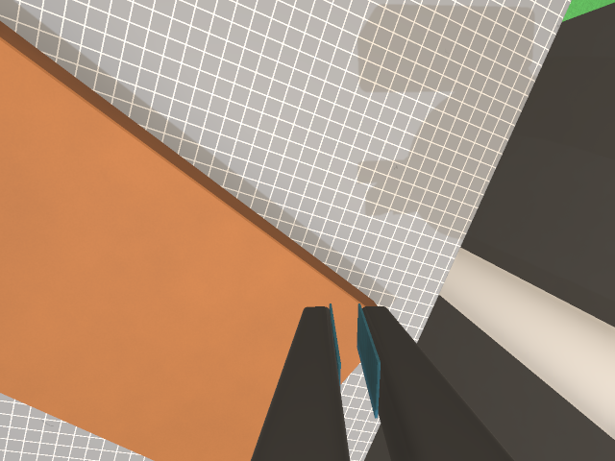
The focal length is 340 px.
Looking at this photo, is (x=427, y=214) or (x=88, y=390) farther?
(x=427, y=214)

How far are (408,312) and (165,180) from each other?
0.173 meters

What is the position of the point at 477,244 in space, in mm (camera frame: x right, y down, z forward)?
(333, 27, 667)

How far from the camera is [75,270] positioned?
6.14 inches

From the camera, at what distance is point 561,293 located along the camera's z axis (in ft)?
1.580

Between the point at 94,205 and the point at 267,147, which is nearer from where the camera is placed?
the point at 94,205

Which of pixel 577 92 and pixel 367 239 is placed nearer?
pixel 367 239

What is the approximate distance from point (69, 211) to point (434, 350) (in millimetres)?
705

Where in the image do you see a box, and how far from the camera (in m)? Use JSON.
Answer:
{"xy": [139, 278], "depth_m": 0.162}

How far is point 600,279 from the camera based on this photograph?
0.439 meters

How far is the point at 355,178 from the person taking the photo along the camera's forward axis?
0.657 feet

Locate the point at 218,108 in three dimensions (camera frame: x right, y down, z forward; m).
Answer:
(-0.047, -0.064, 0.179)

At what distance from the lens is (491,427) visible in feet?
1.726

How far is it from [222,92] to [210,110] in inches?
0.44

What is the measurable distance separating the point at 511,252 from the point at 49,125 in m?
0.642

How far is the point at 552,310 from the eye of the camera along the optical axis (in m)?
0.380

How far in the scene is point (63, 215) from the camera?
149mm

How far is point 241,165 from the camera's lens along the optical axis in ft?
0.617
